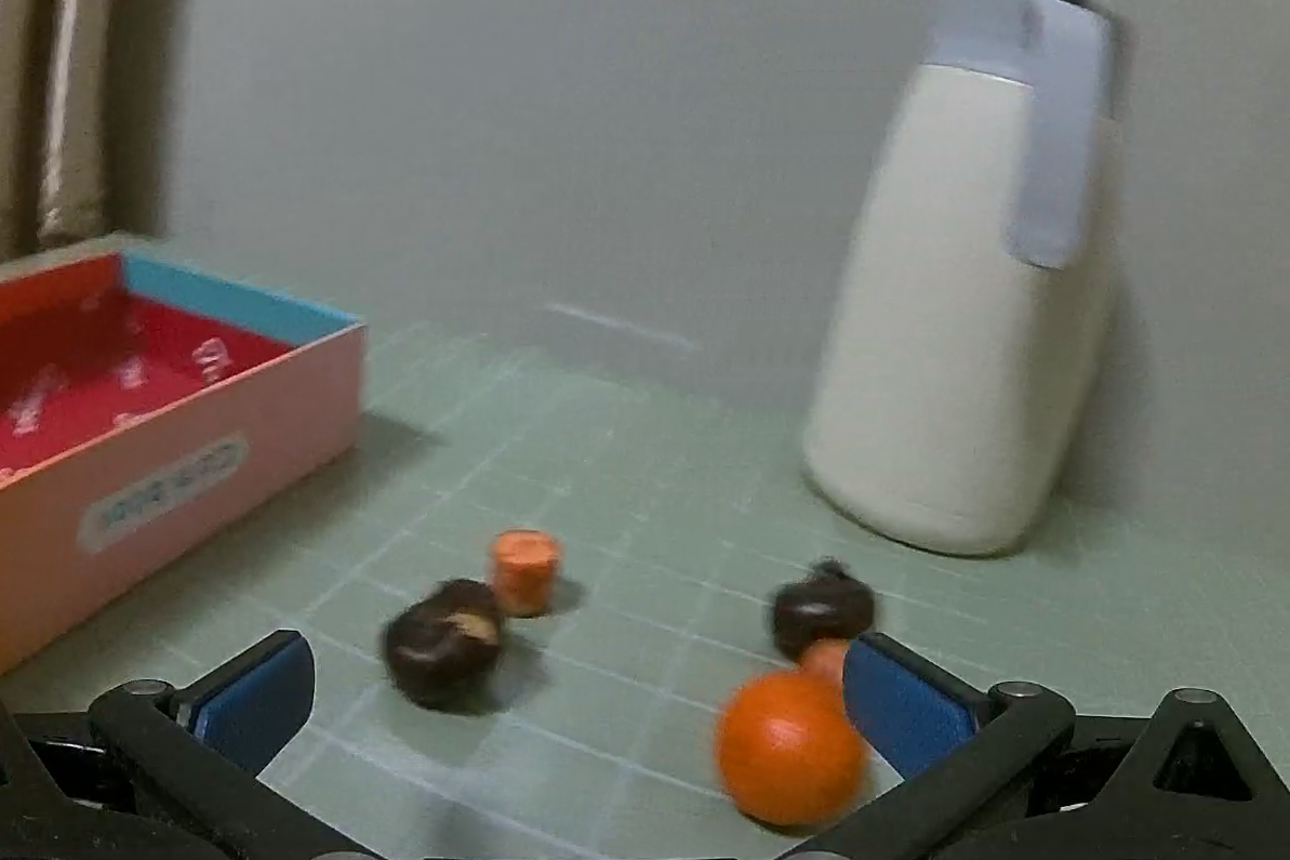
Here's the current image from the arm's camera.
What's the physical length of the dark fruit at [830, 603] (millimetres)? approx. 35 mm
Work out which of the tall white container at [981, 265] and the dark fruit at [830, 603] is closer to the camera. the dark fruit
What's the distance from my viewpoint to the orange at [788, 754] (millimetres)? approx. 179 mm
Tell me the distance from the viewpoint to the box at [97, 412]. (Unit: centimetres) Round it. approx. 33 cm
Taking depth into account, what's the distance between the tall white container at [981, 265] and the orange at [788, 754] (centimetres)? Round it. approx. 21 cm
